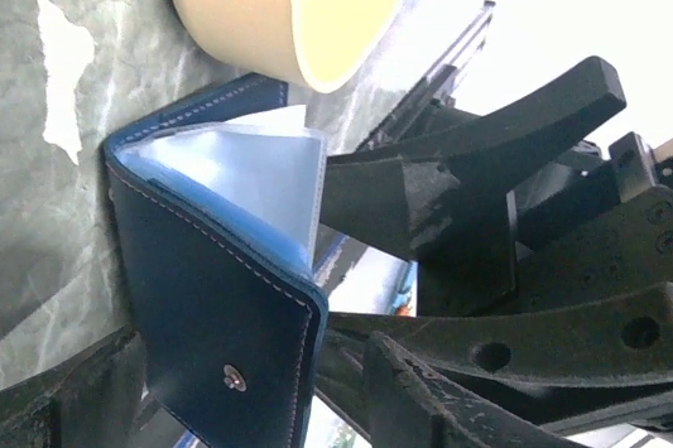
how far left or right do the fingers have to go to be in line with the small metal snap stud Estimate: 6 mm to the left.
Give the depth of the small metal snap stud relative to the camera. Depth: 156 mm.
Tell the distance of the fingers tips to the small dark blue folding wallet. Estimated at 14 mm.
